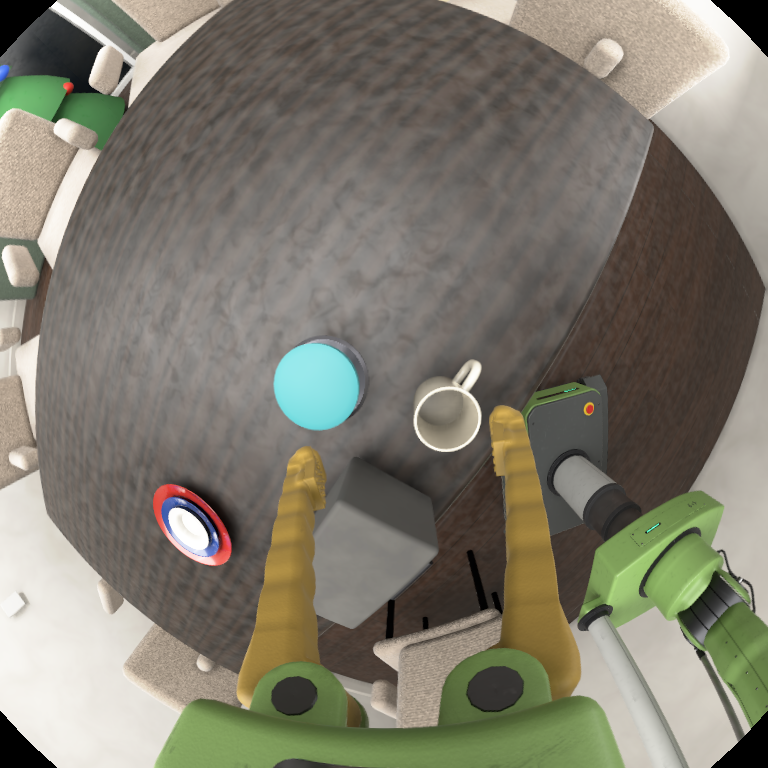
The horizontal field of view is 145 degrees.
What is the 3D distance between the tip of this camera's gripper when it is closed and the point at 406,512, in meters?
0.231

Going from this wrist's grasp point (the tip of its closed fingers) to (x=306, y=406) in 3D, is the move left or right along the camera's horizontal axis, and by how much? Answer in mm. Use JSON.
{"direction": "left", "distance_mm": 109}

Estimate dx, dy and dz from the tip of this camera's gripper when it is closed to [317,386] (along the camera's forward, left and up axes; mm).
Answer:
(195, 93, 33)

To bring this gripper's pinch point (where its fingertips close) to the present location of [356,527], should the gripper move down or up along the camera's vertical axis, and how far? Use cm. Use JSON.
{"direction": "down", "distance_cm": 12.5}

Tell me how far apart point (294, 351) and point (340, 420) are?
0.103m

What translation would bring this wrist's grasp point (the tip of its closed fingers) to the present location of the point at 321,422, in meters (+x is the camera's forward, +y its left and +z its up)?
(0.204, 0.090, -0.012)

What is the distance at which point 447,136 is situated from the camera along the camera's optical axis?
337 mm

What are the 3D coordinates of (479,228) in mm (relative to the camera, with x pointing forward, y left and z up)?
(364, -131, 213)

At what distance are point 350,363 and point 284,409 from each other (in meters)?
0.106

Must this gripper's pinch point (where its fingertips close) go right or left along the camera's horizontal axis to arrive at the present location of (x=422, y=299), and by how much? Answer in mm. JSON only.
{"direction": "right", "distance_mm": 39}

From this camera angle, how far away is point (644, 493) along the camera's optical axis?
3.983ft

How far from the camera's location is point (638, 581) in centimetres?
38.3

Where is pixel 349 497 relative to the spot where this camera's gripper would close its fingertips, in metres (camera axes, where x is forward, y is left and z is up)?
(0.157, 0.051, -0.093)

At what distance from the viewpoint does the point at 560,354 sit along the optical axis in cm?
111.2

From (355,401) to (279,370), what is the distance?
104 millimetres

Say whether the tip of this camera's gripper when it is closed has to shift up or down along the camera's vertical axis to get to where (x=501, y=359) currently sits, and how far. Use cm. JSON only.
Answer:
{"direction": "up", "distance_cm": 7.0}

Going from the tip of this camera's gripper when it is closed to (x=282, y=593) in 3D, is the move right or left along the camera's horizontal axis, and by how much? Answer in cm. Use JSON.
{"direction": "left", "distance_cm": 3.9}

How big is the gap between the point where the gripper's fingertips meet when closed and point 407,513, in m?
0.231

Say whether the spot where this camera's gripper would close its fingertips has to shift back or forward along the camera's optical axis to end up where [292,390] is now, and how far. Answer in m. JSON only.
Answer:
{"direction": "forward", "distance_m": 0.198}

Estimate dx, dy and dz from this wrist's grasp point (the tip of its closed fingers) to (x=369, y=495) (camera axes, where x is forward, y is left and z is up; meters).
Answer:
(0.183, 0.030, -0.100)
